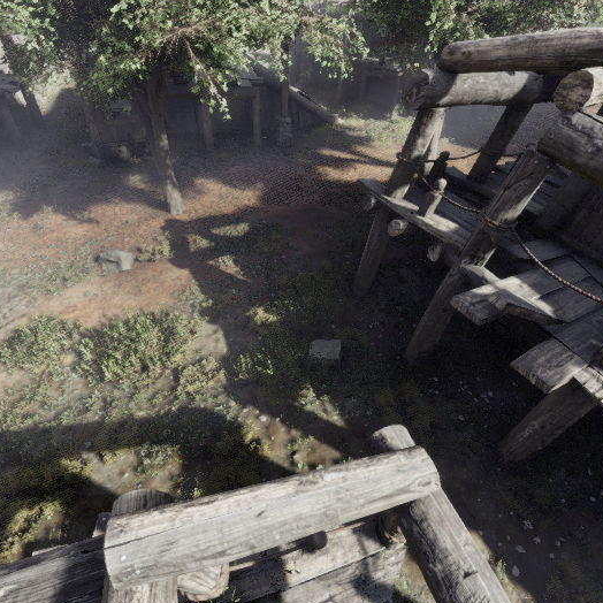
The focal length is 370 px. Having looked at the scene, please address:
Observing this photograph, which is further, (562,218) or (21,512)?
(562,218)

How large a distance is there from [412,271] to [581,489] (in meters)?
6.01

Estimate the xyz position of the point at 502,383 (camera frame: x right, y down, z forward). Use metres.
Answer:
(4.01, 1.62, 7.15)

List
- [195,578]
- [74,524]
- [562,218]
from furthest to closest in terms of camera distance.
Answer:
[562,218], [74,524], [195,578]

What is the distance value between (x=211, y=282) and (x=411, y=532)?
7.68 metres

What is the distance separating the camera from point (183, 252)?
424 inches

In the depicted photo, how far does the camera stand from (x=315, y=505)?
9.02 feet

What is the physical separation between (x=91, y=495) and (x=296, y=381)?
141 inches

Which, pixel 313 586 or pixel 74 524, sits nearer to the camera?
pixel 313 586

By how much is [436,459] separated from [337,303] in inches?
158

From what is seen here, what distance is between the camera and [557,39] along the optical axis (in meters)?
4.06

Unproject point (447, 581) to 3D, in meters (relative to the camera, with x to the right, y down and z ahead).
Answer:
(1.17, 2.21, 2.95)

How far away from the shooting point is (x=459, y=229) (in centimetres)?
611

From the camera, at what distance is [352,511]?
287 cm

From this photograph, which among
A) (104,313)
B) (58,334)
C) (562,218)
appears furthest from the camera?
(104,313)

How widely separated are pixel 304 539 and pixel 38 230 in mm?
11363

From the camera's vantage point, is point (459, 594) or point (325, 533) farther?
point (325, 533)

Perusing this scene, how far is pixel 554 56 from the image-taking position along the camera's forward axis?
4.13 m

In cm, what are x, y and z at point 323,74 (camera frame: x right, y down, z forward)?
(170, -1662, 2610)

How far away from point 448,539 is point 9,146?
21.3 meters

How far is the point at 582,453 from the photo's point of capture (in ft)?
19.6

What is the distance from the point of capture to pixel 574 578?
4.82 metres

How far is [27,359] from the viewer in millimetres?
7513
